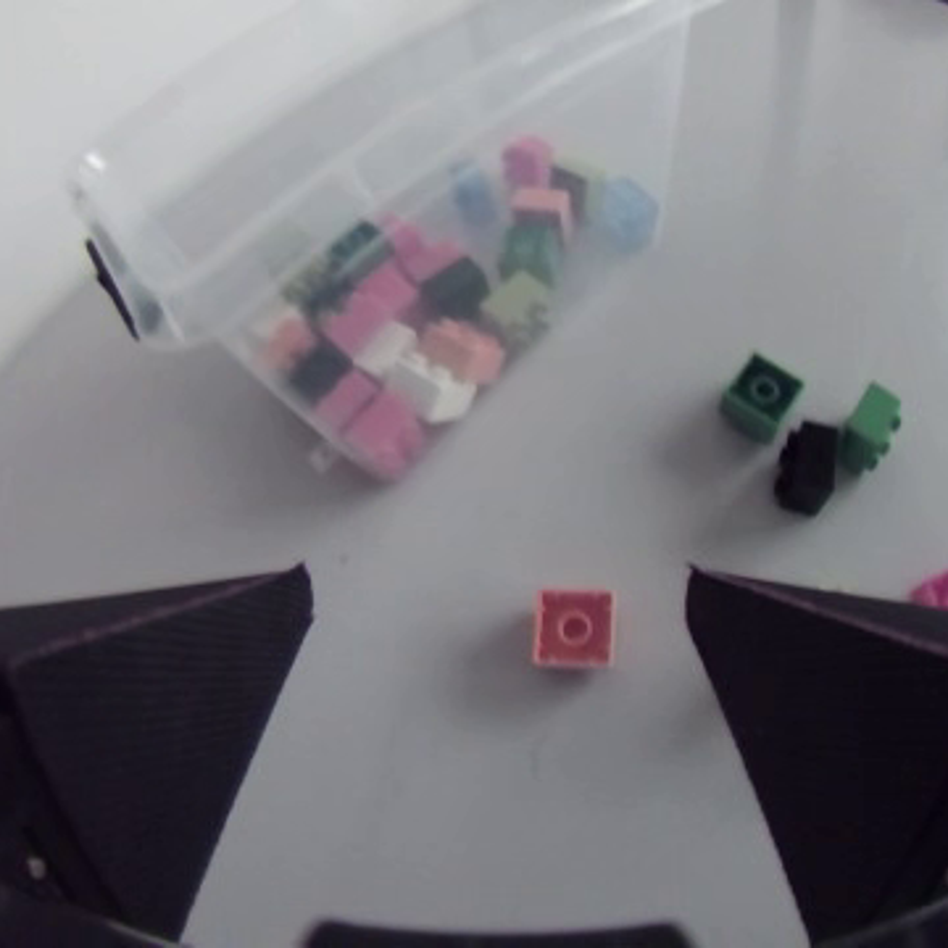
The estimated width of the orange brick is 32 mm.
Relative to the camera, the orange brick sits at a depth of 233 mm.
